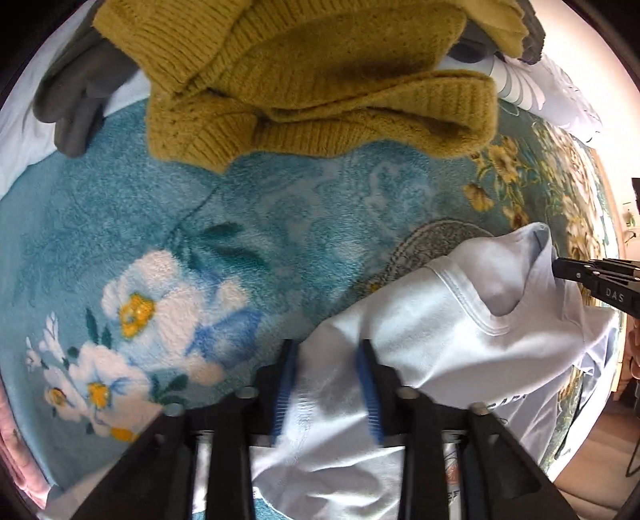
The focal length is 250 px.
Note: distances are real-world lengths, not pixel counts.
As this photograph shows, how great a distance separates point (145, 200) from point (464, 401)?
0.774 feet

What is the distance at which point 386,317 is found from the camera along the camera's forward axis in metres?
0.12

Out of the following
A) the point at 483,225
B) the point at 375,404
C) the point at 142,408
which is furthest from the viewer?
the point at 483,225

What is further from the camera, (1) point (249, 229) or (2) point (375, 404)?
(1) point (249, 229)

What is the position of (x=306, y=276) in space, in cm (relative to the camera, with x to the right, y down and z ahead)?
(-0.9, -0.1, 13.3)

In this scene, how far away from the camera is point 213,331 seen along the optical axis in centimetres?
12.2

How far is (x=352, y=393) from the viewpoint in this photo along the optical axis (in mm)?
114

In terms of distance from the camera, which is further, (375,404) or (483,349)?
(483,349)

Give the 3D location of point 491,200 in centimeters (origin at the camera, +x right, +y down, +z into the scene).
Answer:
(14.2, -6.5, 16.6)

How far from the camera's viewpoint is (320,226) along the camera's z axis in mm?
135

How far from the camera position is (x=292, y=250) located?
0.13m

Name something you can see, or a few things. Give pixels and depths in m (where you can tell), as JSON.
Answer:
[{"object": "floral blanket", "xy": [303, 223], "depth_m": 0.134}, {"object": "pink folded cloth", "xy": [15, 452]}, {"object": "white T-shirt", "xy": [423, 336], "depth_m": 0.124}, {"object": "mustard sweater", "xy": [320, 80]}, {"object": "grey garment", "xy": [76, 107]}]

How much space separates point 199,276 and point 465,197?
189 millimetres

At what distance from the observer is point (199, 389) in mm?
118

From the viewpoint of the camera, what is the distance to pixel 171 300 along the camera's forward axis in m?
0.12

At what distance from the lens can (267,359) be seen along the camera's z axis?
0.418 ft

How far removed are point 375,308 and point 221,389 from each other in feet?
0.32

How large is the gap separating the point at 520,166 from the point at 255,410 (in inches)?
12.13
